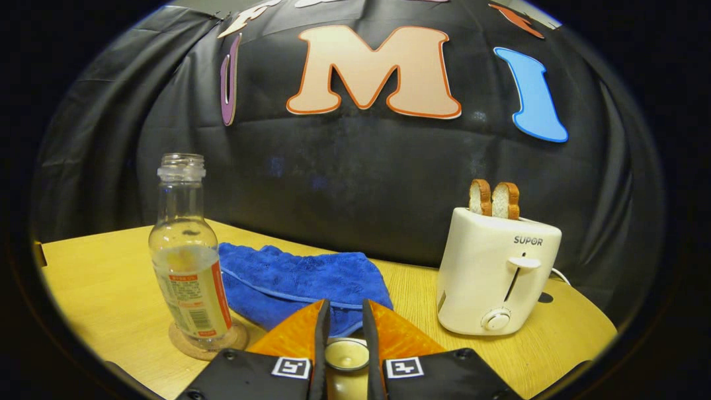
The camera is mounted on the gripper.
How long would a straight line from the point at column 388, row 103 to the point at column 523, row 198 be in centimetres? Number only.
36.8
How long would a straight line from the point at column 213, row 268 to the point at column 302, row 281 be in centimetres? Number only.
15.7
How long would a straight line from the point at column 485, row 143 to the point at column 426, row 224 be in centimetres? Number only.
23.7
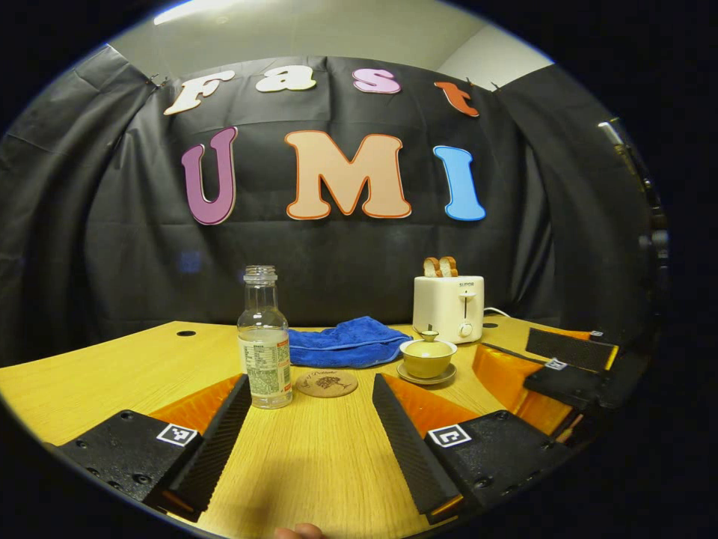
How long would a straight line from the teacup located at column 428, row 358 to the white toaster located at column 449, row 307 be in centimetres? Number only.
19.5
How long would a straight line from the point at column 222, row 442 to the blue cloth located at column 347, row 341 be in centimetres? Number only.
37.7
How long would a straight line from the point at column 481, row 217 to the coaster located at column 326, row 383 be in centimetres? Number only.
68.5
